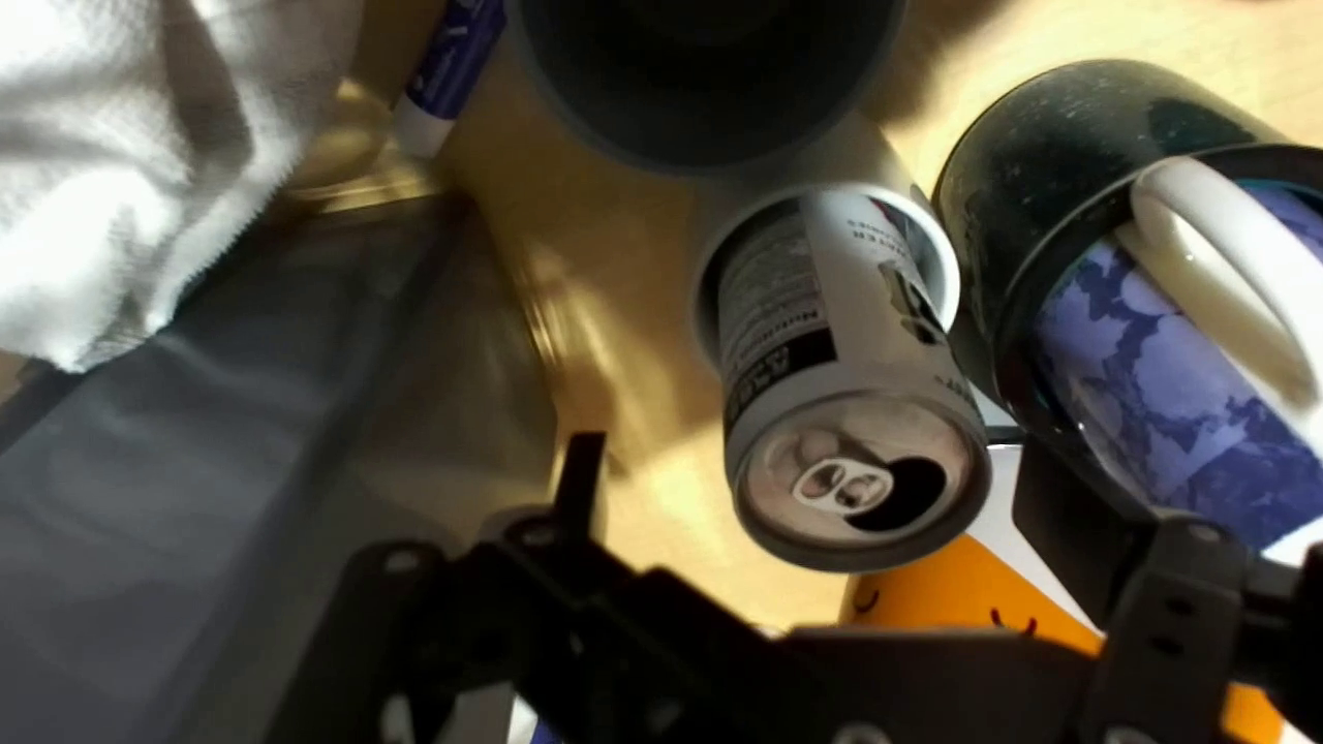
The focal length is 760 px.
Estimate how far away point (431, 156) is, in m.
0.274
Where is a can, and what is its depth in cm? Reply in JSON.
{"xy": [856, 437], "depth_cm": 17.4}
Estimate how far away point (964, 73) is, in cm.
25.9
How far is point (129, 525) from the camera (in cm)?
16.0
